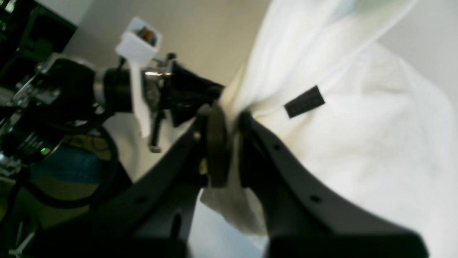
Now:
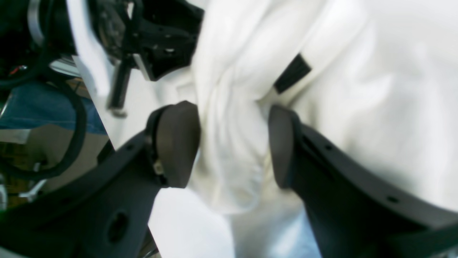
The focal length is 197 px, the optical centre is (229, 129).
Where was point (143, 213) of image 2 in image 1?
on the gripper
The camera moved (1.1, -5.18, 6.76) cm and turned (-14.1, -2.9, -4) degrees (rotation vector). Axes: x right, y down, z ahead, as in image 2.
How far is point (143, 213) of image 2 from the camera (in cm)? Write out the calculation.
Match in image 1: it moves with the camera, so can't triangulate
Depth ≈ 7.7 cm
